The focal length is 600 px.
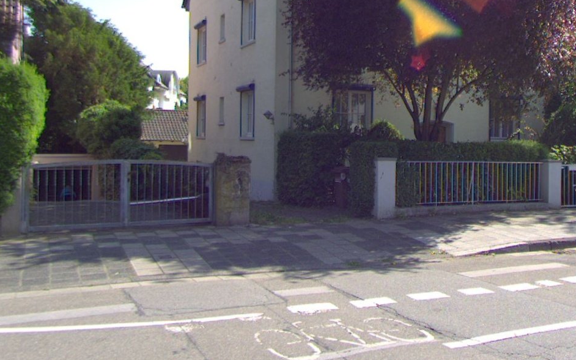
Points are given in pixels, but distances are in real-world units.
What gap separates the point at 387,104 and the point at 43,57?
732 inches

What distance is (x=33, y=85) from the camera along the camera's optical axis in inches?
385

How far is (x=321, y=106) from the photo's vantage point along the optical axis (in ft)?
50.8

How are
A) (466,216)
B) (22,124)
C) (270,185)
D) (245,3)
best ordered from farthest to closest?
1. (245,3)
2. (270,185)
3. (466,216)
4. (22,124)

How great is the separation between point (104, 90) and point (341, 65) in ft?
59.9

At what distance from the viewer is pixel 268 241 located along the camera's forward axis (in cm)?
891

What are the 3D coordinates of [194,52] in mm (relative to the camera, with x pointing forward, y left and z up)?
(25800, 3898, 5175)

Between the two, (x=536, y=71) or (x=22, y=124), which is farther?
(x=536, y=71)

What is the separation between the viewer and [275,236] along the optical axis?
9.24 meters

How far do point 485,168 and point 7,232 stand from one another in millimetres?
9383

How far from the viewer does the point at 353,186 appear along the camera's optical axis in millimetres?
12034

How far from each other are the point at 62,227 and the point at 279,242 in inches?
131

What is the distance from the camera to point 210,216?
1066 cm

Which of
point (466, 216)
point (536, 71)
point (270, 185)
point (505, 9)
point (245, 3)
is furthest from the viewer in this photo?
point (245, 3)

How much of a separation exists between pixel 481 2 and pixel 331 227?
477 cm

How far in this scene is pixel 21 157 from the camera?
9426mm

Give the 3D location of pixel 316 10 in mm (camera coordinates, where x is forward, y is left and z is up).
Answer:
(12692, -619, 3490)

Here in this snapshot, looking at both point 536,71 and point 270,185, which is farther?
point 270,185

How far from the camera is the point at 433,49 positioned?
36.8 ft

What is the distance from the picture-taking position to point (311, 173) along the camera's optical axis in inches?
562

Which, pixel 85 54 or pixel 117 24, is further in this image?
pixel 117 24

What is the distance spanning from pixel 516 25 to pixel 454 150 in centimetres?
320

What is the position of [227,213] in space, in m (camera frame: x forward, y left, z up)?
(10.74, 1.03, -0.54)
